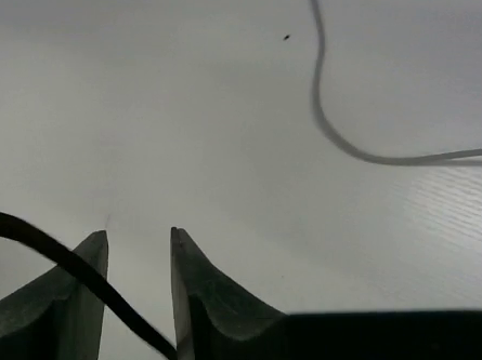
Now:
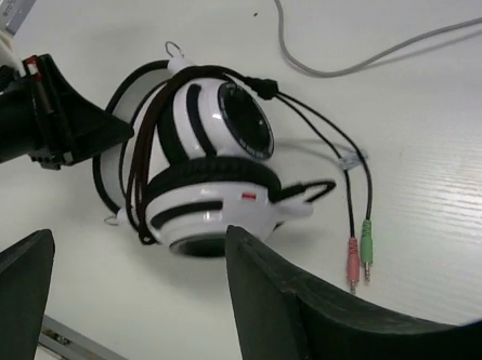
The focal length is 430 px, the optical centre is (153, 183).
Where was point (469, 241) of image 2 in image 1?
out of view
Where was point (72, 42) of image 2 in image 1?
[44, 16]
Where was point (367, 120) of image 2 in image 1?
[415, 251]
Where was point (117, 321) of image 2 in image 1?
out of view
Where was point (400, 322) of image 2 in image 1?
on the gripper
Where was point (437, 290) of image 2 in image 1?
out of view
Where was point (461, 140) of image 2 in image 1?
out of view
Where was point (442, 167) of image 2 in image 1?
out of view
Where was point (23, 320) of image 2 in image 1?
on the gripper
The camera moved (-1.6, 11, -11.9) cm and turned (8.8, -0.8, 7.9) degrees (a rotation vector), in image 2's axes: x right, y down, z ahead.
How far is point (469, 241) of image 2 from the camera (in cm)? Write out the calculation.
Same point in image 1: out of view, so can't triangulate
Estimated depth ≈ 29.7 cm
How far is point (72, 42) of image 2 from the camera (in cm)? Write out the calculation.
Same point in image 1: (44, 16)
Lens distortion: small
With the camera's turn undone = (44, 16) rotated by (-8.8, 0.8, -7.9) degrees = (38, 104)
Disparity in y = 104 − 42 = 62 px
Pixels from centre = 104 − 183 = -79 px
Depth = (focal length × move down − pixels from centre × move ahead) ÷ disparity = (430 × 11 − (-79) × (-11.9)) ÷ 62 = (4730 − 940.1) ÷ 62 = 3789.9 ÷ 62 = 61.1 cm
